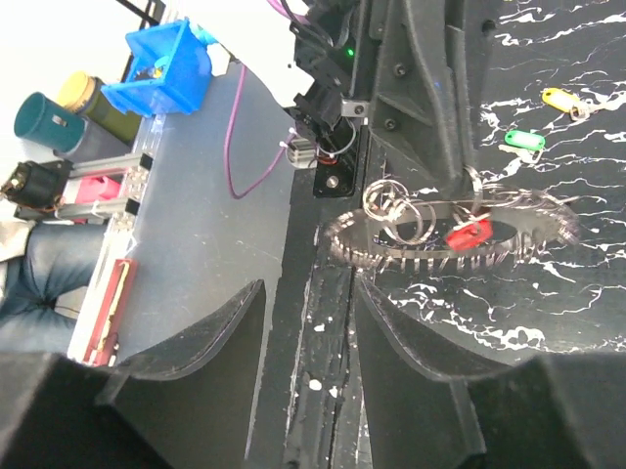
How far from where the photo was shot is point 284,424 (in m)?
0.52

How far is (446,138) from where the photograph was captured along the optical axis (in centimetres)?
17.2

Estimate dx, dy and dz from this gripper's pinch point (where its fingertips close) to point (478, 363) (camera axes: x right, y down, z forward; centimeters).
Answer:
(3.2, 0.4, -7.8)

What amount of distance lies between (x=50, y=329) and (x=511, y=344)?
3.119ft

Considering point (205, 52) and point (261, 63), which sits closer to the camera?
point (261, 63)

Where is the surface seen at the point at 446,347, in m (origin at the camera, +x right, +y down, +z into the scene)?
(0.029, 0.024, 0.083)

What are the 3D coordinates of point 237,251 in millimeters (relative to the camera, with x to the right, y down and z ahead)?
(-130, 23, 658)

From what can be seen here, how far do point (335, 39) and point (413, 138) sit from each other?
0.522 ft

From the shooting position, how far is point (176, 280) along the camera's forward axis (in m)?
0.70

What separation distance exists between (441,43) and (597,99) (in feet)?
1.43

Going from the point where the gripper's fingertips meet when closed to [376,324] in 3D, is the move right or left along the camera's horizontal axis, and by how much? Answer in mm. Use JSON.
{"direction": "right", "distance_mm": 18}

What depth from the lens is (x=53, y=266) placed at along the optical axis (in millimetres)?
885

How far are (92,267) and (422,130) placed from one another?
86.7 cm

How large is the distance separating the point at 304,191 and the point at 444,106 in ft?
1.54

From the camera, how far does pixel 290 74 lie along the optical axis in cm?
47.7

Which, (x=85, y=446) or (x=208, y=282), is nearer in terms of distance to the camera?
(x=85, y=446)

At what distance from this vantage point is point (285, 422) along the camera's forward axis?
0.52 meters

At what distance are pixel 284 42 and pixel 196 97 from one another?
1.461ft

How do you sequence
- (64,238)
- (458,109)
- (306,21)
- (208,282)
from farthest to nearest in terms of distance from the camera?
(64,238), (208,282), (306,21), (458,109)

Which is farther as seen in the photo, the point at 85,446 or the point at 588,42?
the point at 588,42

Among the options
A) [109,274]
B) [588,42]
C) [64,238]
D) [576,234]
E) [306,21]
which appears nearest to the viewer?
[306,21]

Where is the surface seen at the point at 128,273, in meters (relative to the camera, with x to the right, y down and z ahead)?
(-0.352, 0.066, 0.726)

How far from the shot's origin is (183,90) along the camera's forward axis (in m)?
0.79

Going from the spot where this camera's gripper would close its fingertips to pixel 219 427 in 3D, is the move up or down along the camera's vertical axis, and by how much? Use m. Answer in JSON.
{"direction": "down", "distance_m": 0.019}

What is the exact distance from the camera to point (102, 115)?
207.2 cm

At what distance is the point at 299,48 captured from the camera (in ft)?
1.14

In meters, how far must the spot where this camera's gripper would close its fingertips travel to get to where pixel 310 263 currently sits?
0.44
